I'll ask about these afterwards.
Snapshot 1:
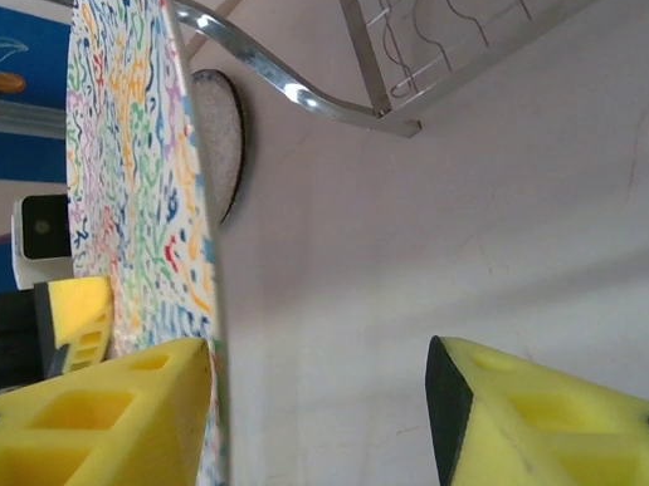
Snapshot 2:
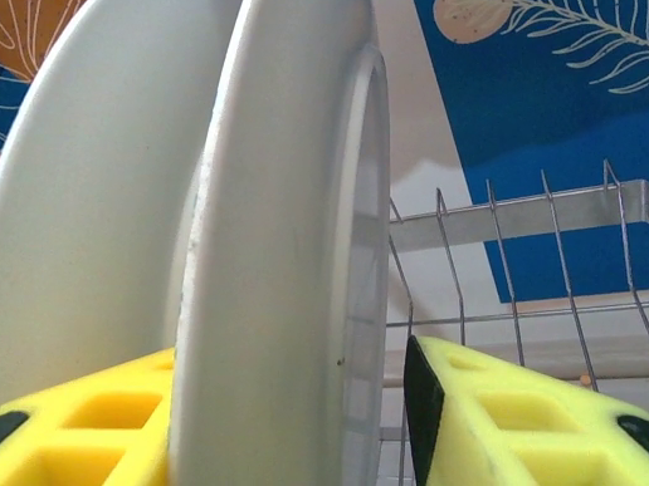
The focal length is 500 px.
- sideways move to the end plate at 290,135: Left by 0.5 cm
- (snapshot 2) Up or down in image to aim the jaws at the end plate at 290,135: Up
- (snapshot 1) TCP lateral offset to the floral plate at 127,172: Left by 7.4 cm
